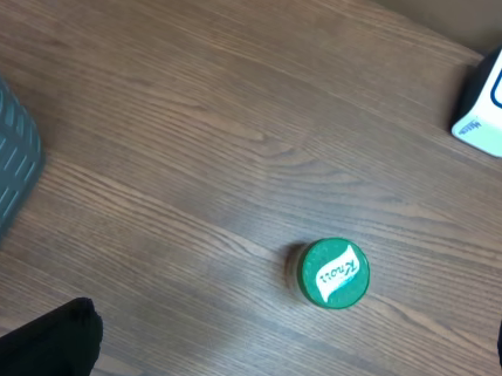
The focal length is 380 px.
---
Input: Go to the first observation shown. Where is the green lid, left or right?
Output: Right
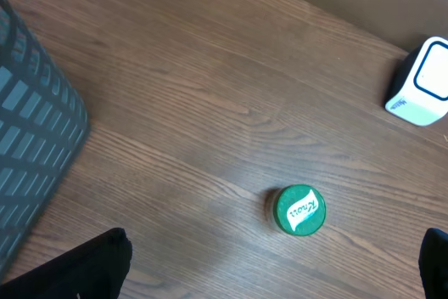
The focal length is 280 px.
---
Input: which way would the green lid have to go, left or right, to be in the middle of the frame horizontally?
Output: Left
